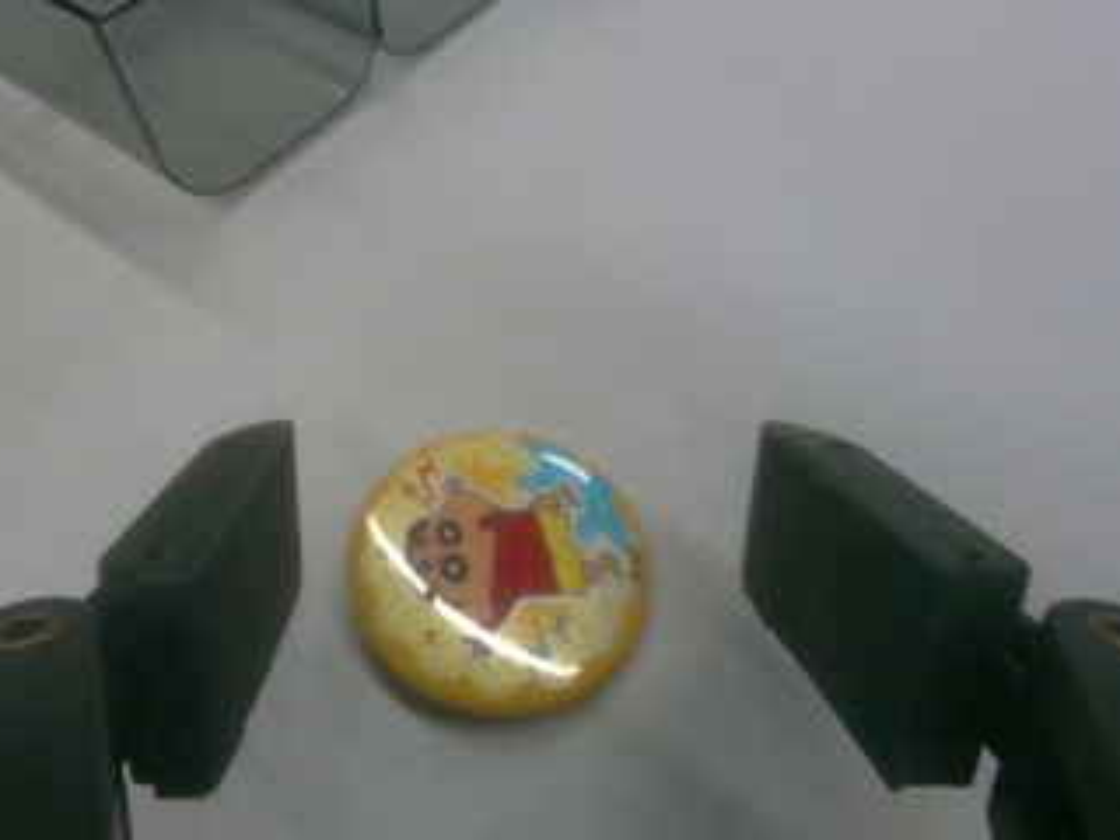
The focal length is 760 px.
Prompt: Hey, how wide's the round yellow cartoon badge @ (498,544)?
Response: About 4.3 centimetres

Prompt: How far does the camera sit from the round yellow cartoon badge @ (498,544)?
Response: About 11.1 centimetres

